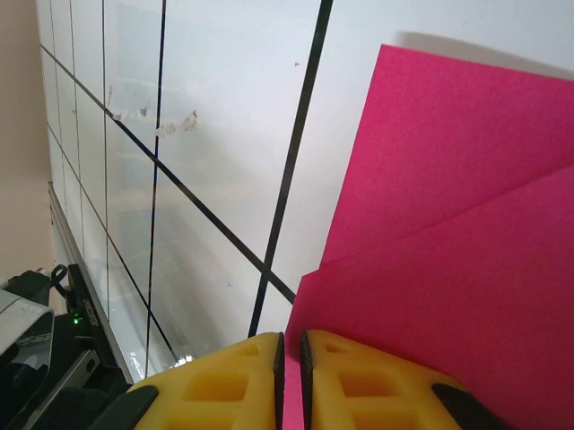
Q1. fingertips to the pink paper near <455, 132> under 10 cm? Return a boolean.
A1. True

